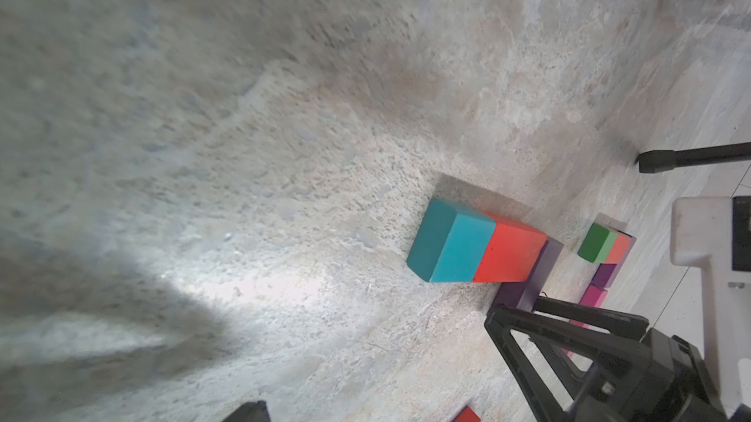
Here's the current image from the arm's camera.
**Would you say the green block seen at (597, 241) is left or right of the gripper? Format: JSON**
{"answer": "right"}

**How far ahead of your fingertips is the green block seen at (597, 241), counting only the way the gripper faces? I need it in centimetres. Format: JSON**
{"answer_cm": 18.0}

